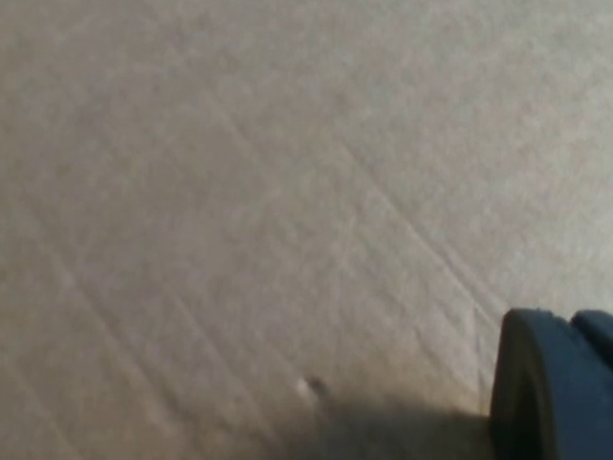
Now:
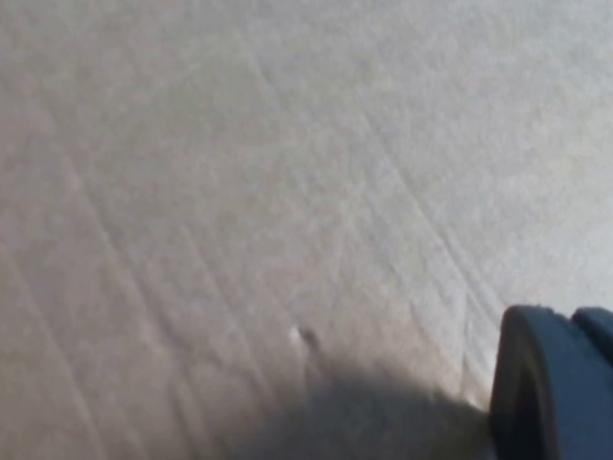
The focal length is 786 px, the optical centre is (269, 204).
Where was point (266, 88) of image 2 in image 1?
[243, 144]
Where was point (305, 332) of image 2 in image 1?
[312, 381]
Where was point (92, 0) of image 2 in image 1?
[63, 97]
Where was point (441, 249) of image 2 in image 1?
[441, 269]
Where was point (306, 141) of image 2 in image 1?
[290, 189]
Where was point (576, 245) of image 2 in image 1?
[585, 235]
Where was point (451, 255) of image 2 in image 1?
[453, 273]
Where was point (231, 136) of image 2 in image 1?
[214, 200]
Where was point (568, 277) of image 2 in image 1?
[580, 271]
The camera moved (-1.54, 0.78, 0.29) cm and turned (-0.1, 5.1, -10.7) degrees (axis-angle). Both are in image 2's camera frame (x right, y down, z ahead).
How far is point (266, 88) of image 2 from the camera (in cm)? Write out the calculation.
Same point in image 1: (243, 144)
Lens distortion: small
With the camera's turn undone = (243, 144) rotated by (0.1, -5.1, 10.7) degrees = (185, 132)
Parallax in x = 185 - 266 = -81 px
Pixels from centre = 185 - 269 = -84 px
Depth = (focal length * move right - pixels from centre * move ahead) / parallax = (786 * (-1.54) - (-84) * 0.29) / (-81) = (-1210.44 - (-24.36)) / (-81) = -1186.08 / (-81) = 14.6 cm
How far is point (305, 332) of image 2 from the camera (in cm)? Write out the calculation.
Same point in image 1: (312, 381)
Lens distortion: small
With the camera's turn undone = (312, 381) rotated by (0.1, -5.1, 10.7) degrees = (209, 378)
Parallax in x = 209 - 305 = -96 px
Pixels from centre = 209 - 269 = -60 px
Depth = (focal length * move right - pixels from centre * move ahead) / parallax = (786 * (-1.54) - (-60) * 0.29) / (-96) = (-1210.44 - (-17.4)) / (-96) = -1193.04 / (-96) = 12.4 cm
